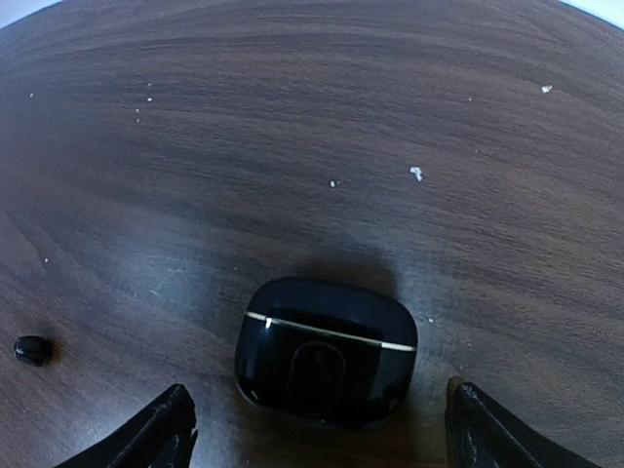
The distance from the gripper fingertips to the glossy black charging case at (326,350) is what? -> 2.3 cm
